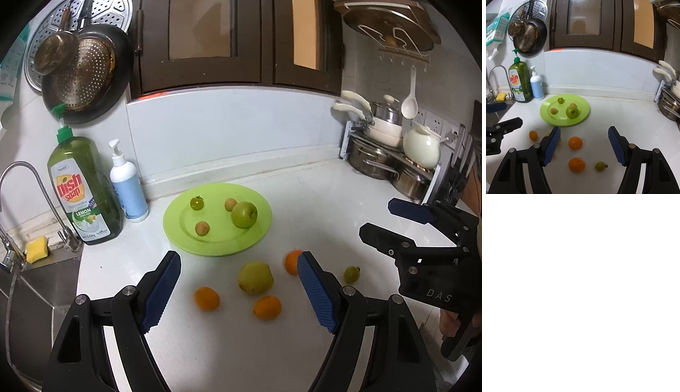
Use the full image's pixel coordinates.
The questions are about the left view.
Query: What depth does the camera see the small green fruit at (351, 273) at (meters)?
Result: Close to 0.244 meters.
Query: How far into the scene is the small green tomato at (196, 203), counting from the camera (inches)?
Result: That's 15.5 inches.
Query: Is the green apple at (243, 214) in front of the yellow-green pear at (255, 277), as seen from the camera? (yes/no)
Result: No
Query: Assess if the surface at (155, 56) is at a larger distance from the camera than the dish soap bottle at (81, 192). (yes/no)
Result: Yes
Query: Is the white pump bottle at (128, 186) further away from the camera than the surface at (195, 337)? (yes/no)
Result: Yes
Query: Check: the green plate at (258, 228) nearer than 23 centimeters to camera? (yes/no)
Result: No
